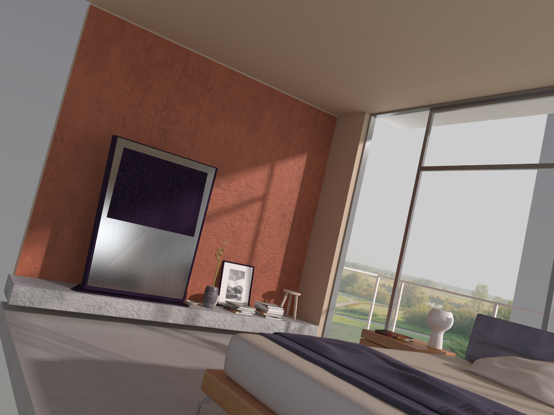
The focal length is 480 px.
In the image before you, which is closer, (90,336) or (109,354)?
(109,354)

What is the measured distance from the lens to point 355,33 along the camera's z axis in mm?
4336

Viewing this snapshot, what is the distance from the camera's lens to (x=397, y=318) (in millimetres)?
22401

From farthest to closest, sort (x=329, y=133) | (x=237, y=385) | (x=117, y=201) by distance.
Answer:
(x=329, y=133)
(x=117, y=201)
(x=237, y=385)

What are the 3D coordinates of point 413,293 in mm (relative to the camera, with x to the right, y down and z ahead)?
(6370, 4014, 22460)

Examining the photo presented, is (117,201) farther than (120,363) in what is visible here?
Yes

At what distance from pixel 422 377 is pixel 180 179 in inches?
137

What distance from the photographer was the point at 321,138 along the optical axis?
675 cm

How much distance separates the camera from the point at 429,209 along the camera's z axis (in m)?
22.8

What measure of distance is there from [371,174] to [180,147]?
730 inches

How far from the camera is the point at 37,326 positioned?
408 centimetres

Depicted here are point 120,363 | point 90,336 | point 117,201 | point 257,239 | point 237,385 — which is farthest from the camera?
point 257,239

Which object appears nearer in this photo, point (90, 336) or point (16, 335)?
point (16, 335)

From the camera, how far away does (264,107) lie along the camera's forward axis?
622 centimetres

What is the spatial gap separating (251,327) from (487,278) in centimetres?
1950

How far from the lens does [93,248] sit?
4.71m

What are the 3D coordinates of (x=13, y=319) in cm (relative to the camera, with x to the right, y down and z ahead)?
(-227, 97, 413)

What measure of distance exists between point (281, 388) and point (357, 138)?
4617 mm

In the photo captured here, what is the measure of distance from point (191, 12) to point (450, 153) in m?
20.5

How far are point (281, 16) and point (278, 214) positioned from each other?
2766 mm

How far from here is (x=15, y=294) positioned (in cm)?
424

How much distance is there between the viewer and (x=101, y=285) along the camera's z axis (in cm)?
474

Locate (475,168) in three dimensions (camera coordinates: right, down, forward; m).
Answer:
(2.07, -0.40, 4.98)
